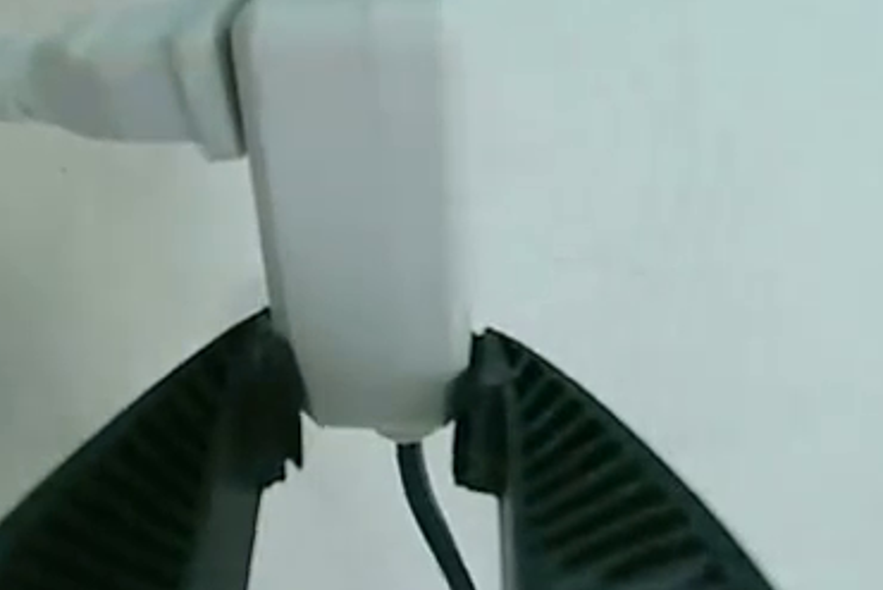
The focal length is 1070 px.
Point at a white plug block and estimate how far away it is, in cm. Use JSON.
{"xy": [340, 44], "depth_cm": 10.4}
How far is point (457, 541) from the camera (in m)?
0.194
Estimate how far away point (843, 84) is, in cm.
23.6
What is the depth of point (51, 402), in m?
0.185
